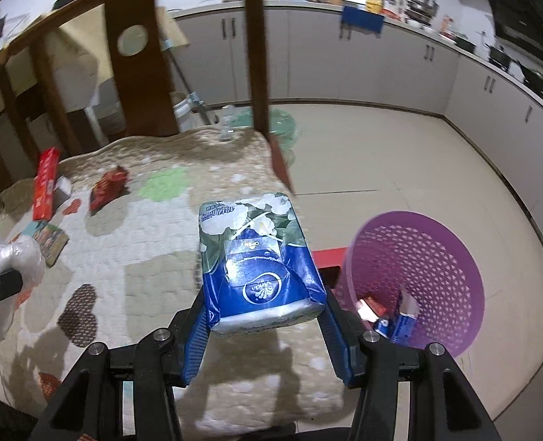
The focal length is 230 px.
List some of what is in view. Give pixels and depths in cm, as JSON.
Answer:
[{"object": "patterned rug", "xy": [162, 256], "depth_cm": 23.4}, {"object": "purple basket", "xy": [421, 271], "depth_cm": 33.1}, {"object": "blue tissue pack", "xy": [259, 267], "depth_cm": 10.1}]

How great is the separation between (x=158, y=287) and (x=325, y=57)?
1627mm

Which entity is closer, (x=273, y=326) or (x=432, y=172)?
(x=273, y=326)

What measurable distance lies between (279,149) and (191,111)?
0.700 m

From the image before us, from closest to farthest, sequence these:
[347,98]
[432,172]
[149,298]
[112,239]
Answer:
[149,298] → [112,239] → [432,172] → [347,98]

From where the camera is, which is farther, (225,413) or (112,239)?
(112,239)

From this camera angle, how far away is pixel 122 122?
3.402ft

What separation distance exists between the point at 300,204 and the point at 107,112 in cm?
124.9

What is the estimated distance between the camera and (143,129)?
336 millimetres

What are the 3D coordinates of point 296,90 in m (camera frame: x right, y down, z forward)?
(0.179, -0.908, 1.440)

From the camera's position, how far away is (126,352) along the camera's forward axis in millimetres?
63

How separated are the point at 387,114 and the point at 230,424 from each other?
1915mm

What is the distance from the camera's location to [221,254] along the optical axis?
0.104 metres

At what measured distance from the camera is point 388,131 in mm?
1316

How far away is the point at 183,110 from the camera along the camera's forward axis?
2.661ft

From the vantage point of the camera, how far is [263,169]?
314 mm

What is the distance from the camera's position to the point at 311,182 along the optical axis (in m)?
0.966

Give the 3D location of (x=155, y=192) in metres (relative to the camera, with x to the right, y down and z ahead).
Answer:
(-0.167, -0.042, 0.306)
